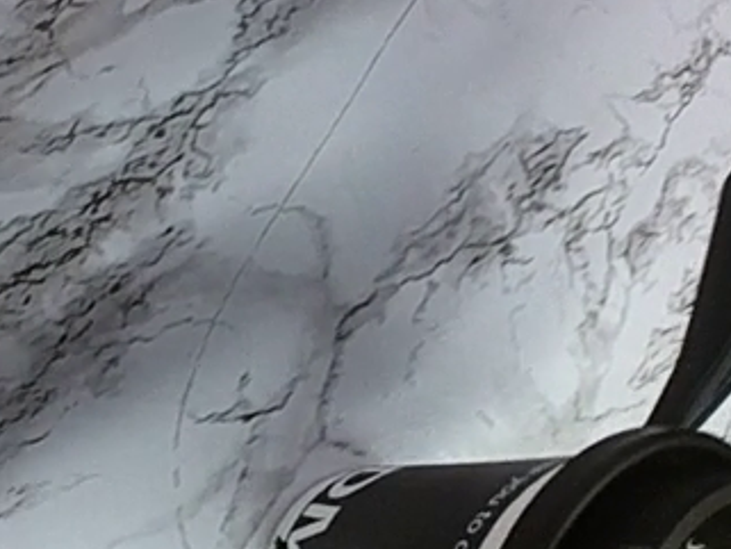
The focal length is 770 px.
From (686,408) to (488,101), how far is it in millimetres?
144

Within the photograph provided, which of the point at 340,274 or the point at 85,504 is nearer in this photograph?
the point at 85,504

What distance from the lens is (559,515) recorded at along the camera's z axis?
118mm

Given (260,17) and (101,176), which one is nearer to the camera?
(101,176)

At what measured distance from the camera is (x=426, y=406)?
236mm

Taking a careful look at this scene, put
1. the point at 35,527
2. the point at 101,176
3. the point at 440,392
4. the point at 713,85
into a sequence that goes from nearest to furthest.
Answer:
1. the point at 35,527
2. the point at 101,176
3. the point at 440,392
4. the point at 713,85

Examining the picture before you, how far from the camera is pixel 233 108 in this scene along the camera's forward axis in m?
0.219

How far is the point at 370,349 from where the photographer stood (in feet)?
0.753

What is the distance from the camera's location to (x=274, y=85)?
227 millimetres

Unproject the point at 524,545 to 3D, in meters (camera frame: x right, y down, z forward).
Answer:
(0.025, 0.045, 0.119)

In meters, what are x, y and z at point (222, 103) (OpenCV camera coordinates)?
(-0.042, -0.049, 0.217)

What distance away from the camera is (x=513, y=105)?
273 millimetres

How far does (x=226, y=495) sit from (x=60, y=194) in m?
0.090

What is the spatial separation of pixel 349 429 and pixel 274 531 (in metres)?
0.037

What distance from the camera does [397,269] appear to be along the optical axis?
0.238 metres

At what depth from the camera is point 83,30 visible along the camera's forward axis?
0.651 ft

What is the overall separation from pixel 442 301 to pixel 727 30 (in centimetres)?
24.6

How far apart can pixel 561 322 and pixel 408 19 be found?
120 millimetres

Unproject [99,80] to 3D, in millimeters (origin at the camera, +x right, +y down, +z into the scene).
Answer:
(-75, -52, 200)

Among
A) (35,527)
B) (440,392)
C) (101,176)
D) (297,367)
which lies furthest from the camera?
(440,392)

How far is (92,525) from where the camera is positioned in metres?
0.183

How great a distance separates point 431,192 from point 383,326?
48 mm

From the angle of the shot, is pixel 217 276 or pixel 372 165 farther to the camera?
pixel 372 165
